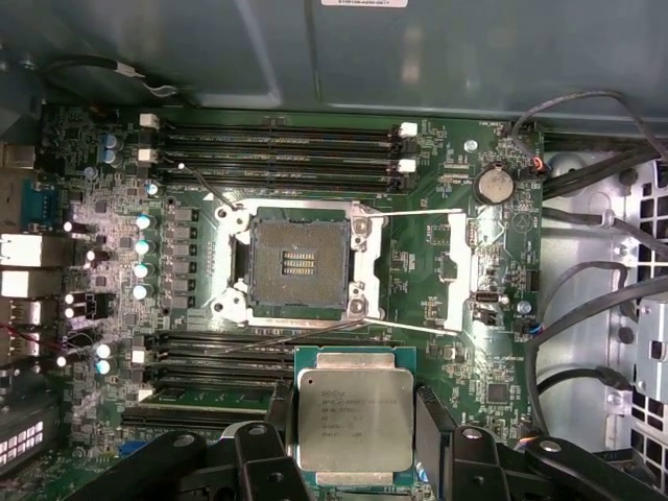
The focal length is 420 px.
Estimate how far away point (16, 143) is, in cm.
22.7
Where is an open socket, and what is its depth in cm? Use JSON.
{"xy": [296, 261], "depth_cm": 24.5}
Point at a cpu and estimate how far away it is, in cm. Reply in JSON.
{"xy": [353, 428], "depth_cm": 15.4}
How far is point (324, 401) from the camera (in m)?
0.155
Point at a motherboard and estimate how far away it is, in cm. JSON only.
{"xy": [491, 355], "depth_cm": 24.6}
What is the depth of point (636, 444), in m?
0.247
